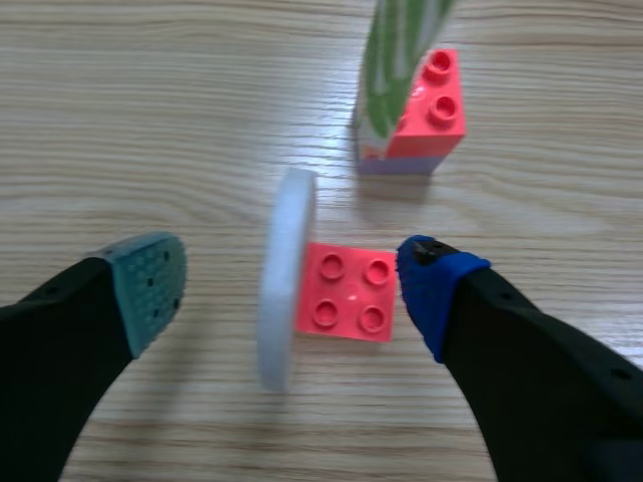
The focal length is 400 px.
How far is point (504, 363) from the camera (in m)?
0.085
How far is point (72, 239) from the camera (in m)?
0.161
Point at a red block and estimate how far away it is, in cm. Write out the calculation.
Location: (347, 298)
Edge pixels: (342, 336), (353, 248)
Apparent span = √((353 - 342)² + (336 - 248)²) = 89 px
Physical span ≈ 3.2 cm
Depth = focal length × physical span / apparent span = 400 × 3.2 / 89 = 14.4 cm
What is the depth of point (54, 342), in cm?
8.2
